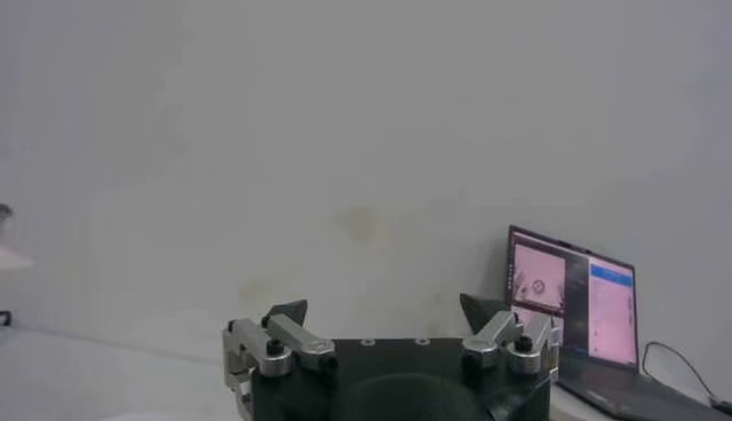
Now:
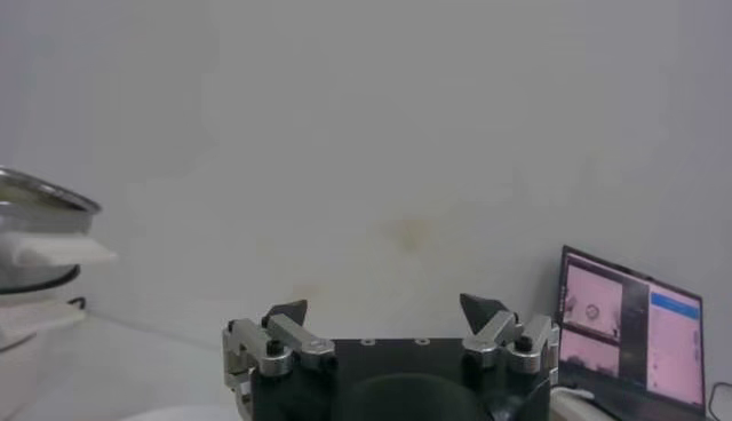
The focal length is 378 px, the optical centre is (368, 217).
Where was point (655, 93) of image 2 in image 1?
[588, 76]
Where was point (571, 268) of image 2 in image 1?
[517, 246]
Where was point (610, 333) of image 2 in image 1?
[555, 306]
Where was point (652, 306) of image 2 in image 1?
[592, 277]
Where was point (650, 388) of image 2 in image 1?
[591, 353]
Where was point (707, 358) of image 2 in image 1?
[640, 321]
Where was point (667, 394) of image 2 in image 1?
[606, 357]
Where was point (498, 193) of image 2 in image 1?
[445, 178]
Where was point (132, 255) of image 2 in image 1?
[64, 262]
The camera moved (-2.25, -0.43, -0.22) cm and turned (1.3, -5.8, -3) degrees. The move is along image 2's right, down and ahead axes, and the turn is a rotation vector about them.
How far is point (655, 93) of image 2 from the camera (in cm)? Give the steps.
Match in image 1: (588, 76)
Lens distortion: small
Without the rotation = (588, 76) rotated by (-1.3, 5.8, 3) degrees = (648, 90)
Disparity in x = 648 - 655 = -7 px, too small to triangulate
Depth ≈ 83.9 cm
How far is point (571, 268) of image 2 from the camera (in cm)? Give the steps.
Match in image 1: (517, 246)
Lens distortion: small
Without the rotation = (517, 246) rotated by (-1.3, 5.8, 3) degrees = (562, 265)
Disparity in x = 562 - 571 = -9 px, too small to triangulate
Depth ≈ 76.0 cm
